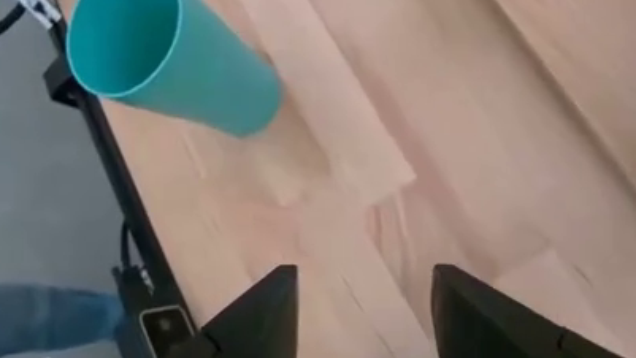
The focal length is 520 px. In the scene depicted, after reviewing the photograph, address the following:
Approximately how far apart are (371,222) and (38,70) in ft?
5.38

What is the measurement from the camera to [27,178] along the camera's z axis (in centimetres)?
159.5

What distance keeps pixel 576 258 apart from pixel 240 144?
0.782ft

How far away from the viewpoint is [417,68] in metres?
0.34

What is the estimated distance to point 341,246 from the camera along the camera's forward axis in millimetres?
344

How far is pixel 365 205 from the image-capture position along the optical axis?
13.45 inches

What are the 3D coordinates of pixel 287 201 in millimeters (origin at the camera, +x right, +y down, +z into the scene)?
(-21, 16, 363)

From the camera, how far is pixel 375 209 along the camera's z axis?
33.9 cm

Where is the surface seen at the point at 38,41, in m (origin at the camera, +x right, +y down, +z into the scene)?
(-0.895, -0.440, 1.666)

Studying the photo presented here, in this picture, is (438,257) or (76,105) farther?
(76,105)

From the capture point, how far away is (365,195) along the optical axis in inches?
13.48

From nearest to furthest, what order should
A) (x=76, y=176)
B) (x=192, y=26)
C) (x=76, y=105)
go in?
1. (x=192, y=26)
2. (x=76, y=105)
3. (x=76, y=176)

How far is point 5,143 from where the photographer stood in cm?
165.6

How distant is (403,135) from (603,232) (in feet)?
0.43

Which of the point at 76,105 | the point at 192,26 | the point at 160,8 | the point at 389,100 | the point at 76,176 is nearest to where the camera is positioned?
the point at 192,26

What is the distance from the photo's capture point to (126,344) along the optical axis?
13.09 inches

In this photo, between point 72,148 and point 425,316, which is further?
point 72,148

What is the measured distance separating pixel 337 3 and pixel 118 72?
0.521 ft

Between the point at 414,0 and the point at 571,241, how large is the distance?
0.608ft

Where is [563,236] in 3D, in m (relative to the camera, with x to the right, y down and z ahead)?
(0.143, 0.034, 0.294)

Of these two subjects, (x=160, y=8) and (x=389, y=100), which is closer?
(x=160, y=8)

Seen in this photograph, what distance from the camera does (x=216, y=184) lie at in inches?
15.27

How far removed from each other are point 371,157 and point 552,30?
0.13 meters
